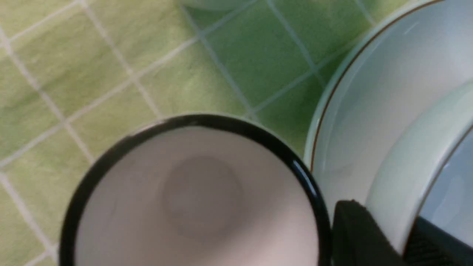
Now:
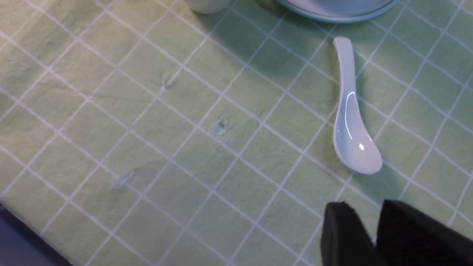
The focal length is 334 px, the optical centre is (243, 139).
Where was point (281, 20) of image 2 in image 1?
out of view
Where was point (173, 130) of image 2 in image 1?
out of view
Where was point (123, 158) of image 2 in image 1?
out of view
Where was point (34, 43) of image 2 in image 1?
out of view
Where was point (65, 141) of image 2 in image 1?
out of view
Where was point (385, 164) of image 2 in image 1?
out of view
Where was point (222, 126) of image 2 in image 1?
out of view
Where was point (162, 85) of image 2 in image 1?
out of view
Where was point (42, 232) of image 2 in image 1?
out of view
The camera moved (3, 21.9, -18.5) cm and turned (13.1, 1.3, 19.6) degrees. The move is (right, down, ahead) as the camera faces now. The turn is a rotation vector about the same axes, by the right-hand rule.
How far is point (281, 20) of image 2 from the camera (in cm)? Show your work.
Same point in image 1: out of view, so can't triangulate
Depth ≈ 34.8 cm
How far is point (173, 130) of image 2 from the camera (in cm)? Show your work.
Same point in image 1: out of view, so can't triangulate
Depth ≈ 31.4 cm
